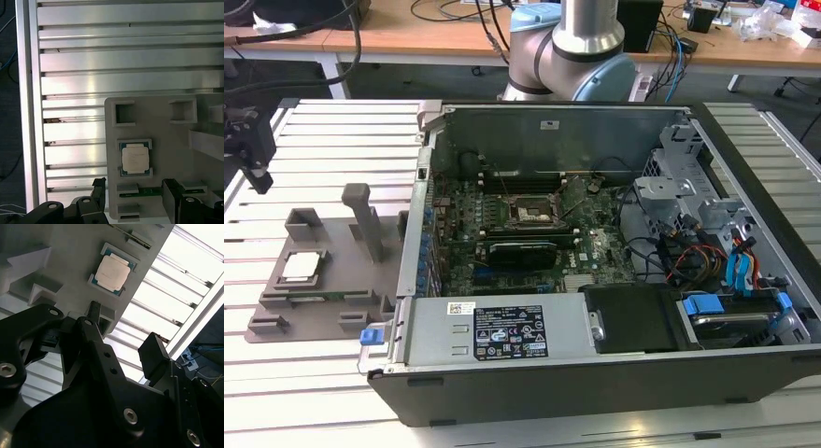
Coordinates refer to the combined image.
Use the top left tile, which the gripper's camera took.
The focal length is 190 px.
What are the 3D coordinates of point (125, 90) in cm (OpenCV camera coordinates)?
(2.4, -3.7, 31.7)

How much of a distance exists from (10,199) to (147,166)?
1.195 m

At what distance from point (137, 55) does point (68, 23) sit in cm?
12.9

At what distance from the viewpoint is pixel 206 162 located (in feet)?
0.999

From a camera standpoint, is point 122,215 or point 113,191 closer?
point 122,215

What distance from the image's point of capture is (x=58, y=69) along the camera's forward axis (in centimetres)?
32.1

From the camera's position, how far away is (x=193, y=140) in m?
0.291

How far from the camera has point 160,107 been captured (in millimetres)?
307

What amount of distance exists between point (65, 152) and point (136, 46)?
218mm

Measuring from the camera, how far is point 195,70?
31.4 centimetres

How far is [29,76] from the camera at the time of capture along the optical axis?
0.324 meters

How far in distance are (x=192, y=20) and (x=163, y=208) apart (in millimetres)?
331

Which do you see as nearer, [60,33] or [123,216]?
[123,216]

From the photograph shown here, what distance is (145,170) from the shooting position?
0.973ft

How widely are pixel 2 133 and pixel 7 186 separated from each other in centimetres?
32.4

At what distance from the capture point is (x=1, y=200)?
3.828 feet

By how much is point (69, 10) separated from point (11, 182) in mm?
1169

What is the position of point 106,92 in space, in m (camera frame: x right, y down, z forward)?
(-0.009, -0.032, 0.318)

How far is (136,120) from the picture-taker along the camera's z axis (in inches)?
12.15

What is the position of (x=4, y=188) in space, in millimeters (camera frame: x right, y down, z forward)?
(-662, 473, 1163)

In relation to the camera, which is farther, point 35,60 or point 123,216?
point 35,60
